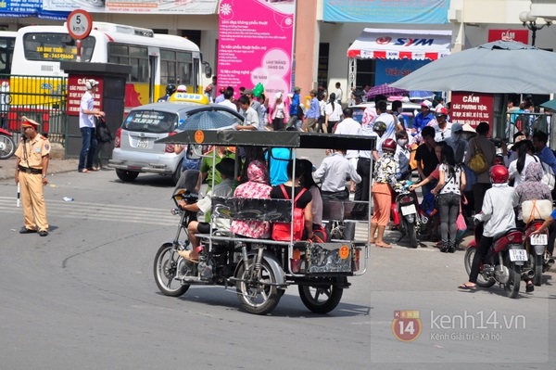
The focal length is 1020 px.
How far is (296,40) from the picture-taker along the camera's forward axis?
41656 mm

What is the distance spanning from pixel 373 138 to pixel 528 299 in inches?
131

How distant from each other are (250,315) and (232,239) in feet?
2.64

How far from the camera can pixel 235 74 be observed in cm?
3862

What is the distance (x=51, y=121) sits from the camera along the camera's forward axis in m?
25.8

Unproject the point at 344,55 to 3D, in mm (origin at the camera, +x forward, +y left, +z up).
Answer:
(43406, -2806, 5494)

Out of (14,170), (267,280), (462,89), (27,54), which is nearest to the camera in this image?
(267,280)

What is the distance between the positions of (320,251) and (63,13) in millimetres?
37908

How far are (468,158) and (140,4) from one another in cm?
3111

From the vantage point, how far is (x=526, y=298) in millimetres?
12641

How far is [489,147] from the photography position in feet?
52.5

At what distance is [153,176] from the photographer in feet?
76.4

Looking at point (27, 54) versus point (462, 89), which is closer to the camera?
point (462, 89)

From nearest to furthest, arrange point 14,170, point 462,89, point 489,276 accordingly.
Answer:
point 489,276 < point 462,89 < point 14,170

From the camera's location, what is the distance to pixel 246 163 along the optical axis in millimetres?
11141

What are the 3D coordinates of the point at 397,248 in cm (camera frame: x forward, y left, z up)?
(1588, -185, -99)

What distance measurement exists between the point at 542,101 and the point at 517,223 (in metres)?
25.5

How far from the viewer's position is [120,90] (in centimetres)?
2495

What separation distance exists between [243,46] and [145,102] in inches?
301

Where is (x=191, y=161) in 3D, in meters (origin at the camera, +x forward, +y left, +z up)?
(16.34, 1.38, 0.37)

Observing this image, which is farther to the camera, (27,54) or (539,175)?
(27,54)

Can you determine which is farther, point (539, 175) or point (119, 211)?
point (119, 211)

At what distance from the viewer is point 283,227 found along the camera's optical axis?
10.3 metres
